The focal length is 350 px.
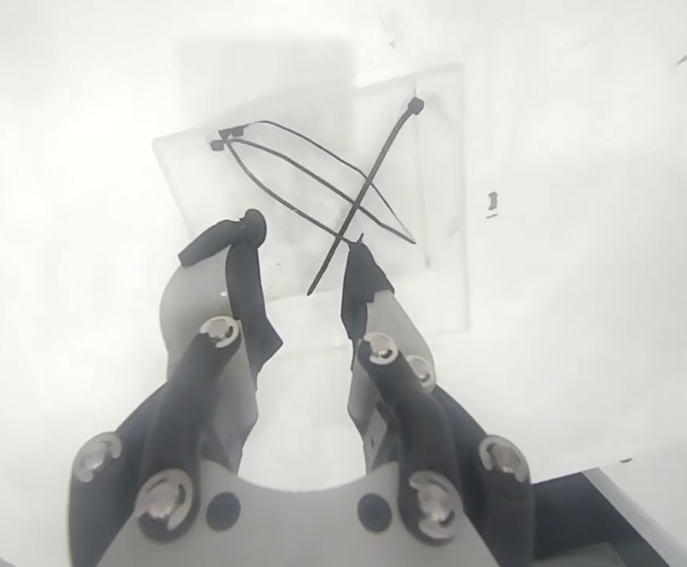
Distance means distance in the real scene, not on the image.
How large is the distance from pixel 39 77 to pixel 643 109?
23.9 cm

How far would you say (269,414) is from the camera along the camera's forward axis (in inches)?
8.63

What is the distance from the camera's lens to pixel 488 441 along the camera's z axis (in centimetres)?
8.1

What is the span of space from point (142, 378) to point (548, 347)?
22.9 centimetres

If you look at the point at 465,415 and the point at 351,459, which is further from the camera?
the point at 351,459

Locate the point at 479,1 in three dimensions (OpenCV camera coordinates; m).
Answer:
(0.047, -0.100, 0.124)

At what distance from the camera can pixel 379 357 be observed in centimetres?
9.2

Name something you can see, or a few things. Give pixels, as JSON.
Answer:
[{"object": "clear tray", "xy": [447, 290]}]

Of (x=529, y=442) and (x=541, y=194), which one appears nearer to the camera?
(x=541, y=194)

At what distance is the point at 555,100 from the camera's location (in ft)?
0.471

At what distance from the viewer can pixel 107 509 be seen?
6.1 cm

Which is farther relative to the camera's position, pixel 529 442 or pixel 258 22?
pixel 529 442

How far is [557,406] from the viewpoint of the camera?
230mm

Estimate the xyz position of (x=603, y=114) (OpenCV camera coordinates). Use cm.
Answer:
(10.1, -6.7, 14.8)

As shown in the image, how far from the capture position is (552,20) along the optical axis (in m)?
0.130

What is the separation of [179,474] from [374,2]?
15.2cm

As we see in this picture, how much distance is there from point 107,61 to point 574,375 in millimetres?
275

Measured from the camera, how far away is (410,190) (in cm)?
15.6
